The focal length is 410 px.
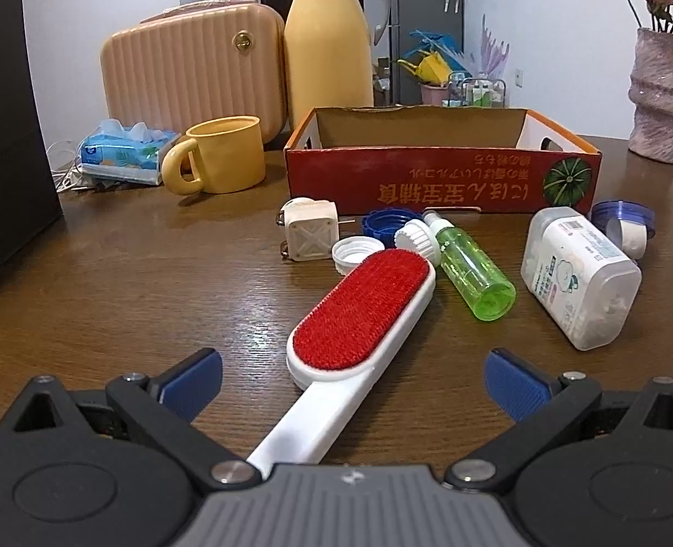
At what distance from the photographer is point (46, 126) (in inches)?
104.36

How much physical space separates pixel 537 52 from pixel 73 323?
190.9 cm

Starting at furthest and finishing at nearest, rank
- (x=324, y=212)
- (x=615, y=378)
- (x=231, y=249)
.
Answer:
(x=231, y=249), (x=324, y=212), (x=615, y=378)

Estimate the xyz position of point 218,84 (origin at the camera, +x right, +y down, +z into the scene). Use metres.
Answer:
(-0.184, -0.286, 0.567)

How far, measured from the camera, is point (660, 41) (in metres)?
0.450

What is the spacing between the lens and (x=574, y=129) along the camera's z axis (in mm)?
1271

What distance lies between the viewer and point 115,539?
42 mm

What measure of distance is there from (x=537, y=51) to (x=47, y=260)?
6.210ft

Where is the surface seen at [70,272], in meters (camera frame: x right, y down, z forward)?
(-0.269, 0.003, 0.356)

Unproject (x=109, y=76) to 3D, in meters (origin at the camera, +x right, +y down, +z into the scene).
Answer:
(-0.380, -0.316, 0.550)

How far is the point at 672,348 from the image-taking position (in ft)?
0.709

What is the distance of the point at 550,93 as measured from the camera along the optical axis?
1429mm

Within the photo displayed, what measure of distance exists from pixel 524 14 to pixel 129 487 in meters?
2.137

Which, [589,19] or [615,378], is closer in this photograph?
[615,378]

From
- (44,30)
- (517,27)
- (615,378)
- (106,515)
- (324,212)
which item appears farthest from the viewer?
(44,30)

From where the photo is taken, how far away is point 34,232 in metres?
0.432

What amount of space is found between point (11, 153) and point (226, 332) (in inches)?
15.16

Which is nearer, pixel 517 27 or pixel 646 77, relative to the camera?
pixel 646 77

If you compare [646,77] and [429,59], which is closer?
[646,77]

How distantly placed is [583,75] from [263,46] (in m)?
1.192

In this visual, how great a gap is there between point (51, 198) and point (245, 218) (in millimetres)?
298

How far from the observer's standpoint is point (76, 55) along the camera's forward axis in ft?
7.699

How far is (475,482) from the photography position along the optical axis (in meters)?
0.058
